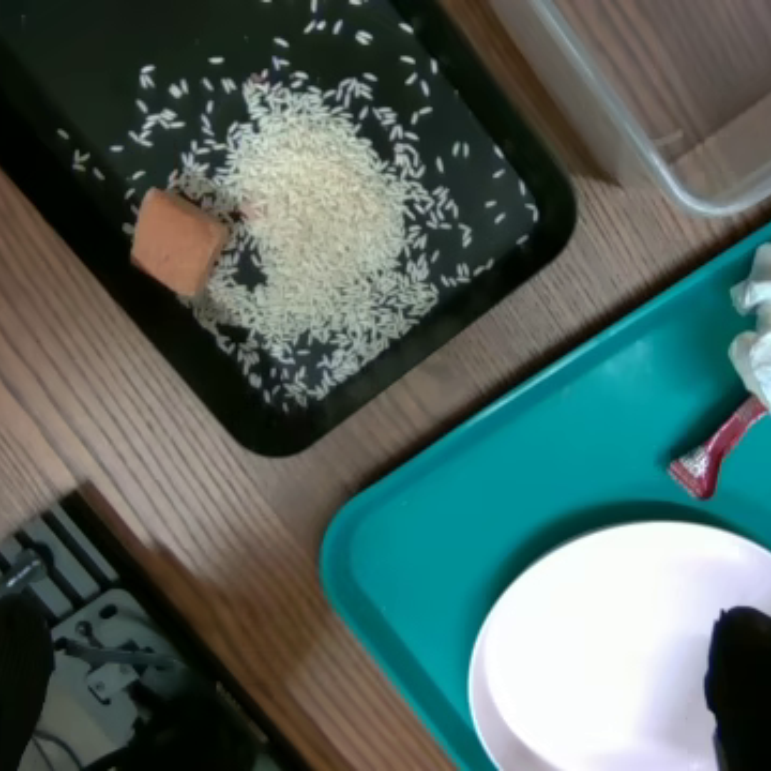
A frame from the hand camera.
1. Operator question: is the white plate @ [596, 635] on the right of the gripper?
yes
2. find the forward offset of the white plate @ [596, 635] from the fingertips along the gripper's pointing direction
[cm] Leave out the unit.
20.5
